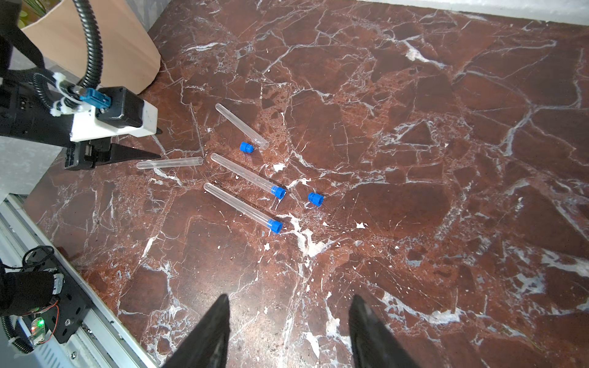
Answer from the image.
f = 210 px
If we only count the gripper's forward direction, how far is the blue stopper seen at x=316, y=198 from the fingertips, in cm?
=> 20.9 centimeters forward.
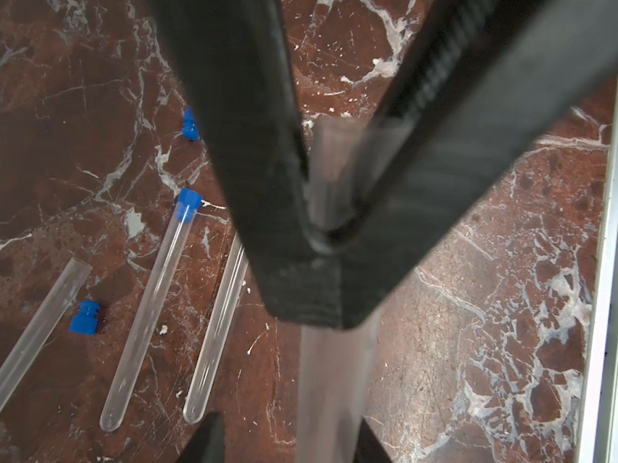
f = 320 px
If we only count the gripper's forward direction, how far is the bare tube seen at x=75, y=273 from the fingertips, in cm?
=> 13.2 centimeters forward.
